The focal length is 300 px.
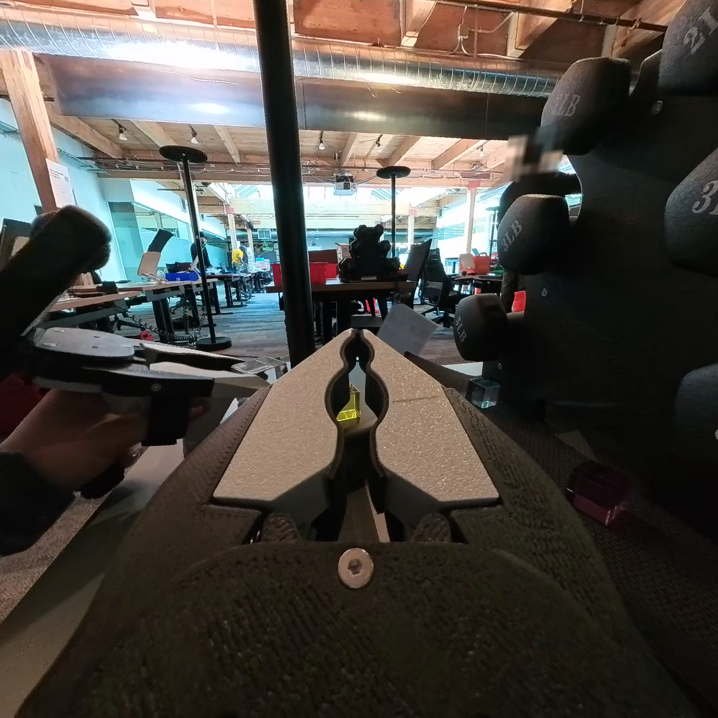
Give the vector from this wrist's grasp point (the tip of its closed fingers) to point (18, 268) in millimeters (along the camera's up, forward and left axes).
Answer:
(35, 9, 182)

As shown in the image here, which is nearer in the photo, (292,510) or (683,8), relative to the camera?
(292,510)

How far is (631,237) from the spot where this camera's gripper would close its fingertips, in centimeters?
20.2

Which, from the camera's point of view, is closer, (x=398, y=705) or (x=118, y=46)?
(x=398, y=705)

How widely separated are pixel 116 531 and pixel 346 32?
4.550 meters

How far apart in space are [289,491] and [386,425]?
0.030 m

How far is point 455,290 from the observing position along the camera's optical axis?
3841 mm

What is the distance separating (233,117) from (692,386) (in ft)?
14.764

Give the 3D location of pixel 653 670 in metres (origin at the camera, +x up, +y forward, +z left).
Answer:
(-0.044, 0.043, -0.042)

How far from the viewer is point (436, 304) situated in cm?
365.5

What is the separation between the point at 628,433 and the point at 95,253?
0.373 meters

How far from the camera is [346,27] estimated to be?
3.094 metres

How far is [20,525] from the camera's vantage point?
0.638 ft

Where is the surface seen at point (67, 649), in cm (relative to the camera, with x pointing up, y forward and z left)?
(-4.4, 4.5, 4.4)

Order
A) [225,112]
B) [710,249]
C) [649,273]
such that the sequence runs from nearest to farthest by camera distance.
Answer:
1. [710,249]
2. [649,273]
3. [225,112]

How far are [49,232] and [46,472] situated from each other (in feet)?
0.502

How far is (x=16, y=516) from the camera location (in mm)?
192

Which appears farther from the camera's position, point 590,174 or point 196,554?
point 590,174

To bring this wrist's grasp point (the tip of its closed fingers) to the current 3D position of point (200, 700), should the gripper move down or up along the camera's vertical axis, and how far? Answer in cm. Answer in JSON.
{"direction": "down", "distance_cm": 5.7}

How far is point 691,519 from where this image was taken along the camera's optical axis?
0.182m

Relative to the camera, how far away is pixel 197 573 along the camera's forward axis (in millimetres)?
50

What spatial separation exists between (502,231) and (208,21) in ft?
14.375

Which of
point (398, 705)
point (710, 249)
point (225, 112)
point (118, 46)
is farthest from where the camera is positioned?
point (225, 112)

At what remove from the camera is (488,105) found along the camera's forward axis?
373.5cm

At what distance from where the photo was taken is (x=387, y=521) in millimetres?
198

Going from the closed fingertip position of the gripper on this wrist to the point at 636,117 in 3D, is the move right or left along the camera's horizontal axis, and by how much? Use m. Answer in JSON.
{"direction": "right", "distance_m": 0.180}

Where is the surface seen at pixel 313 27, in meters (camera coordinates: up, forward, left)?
(3.356, 3.046, 0.456)
